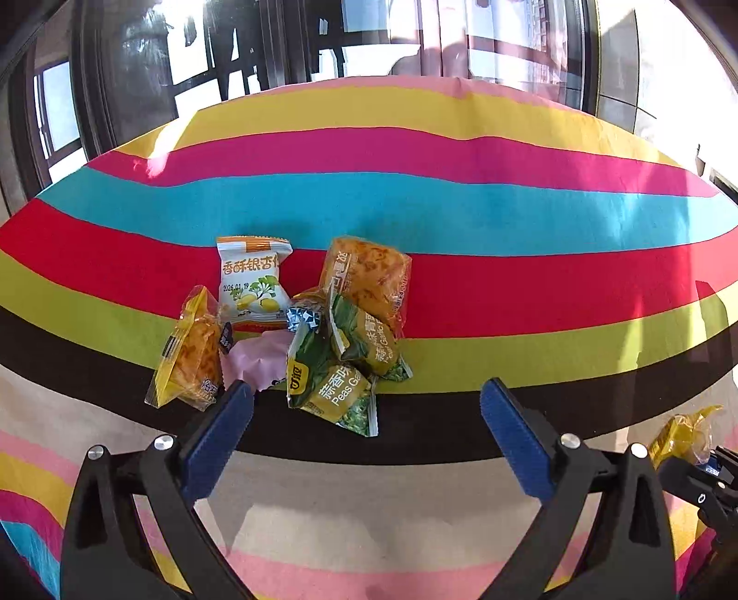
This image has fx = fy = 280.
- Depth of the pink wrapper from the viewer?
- 155 millimeters
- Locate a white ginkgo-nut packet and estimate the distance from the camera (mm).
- x=251, y=282, 182 millimeters
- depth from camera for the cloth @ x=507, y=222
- 208 millimeters
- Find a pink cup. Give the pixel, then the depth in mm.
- Not visible
